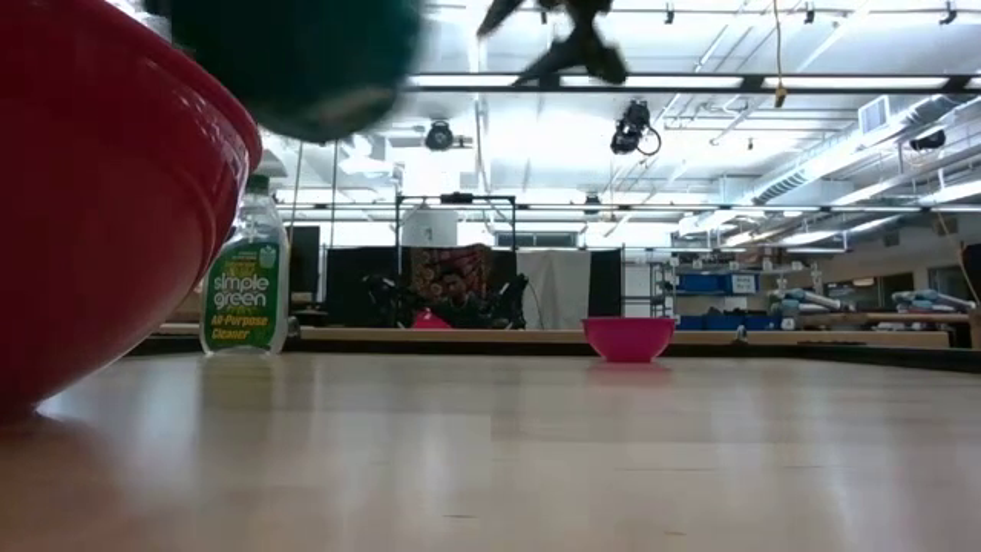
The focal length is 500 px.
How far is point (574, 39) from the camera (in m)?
0.460
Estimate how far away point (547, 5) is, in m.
0.492
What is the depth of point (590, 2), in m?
0.437
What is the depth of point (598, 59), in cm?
47.2
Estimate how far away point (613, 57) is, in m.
0.449
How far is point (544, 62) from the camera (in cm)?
45.6
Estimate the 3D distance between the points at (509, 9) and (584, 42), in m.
0.085
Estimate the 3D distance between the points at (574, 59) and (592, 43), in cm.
3.8
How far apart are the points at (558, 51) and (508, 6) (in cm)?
7.3
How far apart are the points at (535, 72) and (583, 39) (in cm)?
5.3
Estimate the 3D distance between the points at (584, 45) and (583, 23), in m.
0.019
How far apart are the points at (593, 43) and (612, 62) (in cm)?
2.9
